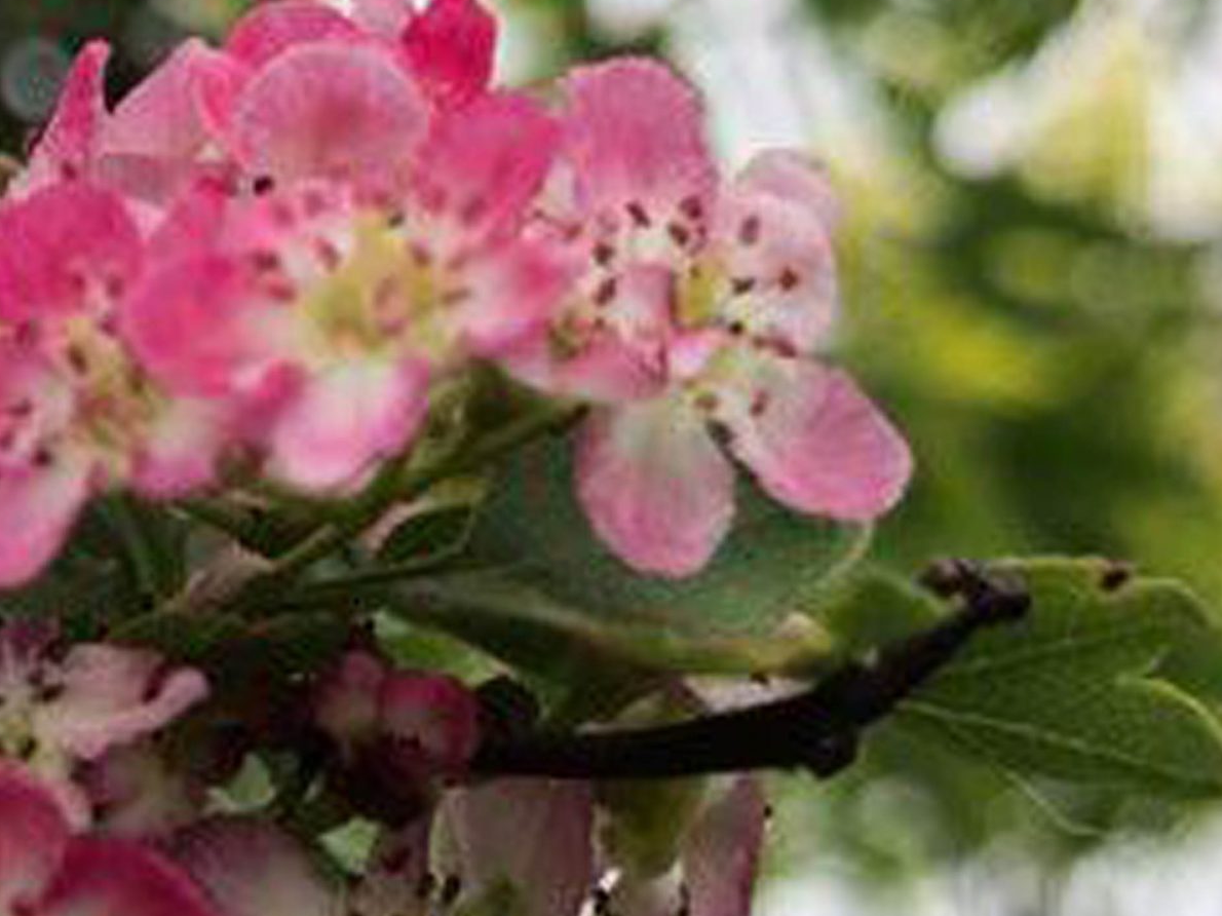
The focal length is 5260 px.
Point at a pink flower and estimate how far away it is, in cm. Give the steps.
Location: (699, 330)
Edge pixels: (615, 61), (720, 539)
Apparent size = sqrt((720 - 615)^2 + (539 - 61)^2) = 489 px
True size: about 2.2 cm
Depth = focal length * true size / apparent size = 5260 * 2.2 / 489 = 23.7 cm
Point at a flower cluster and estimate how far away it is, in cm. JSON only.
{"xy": [341, 290], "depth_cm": 22.9}
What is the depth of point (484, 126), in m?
0.24
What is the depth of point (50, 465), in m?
0.23
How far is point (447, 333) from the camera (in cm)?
22.9
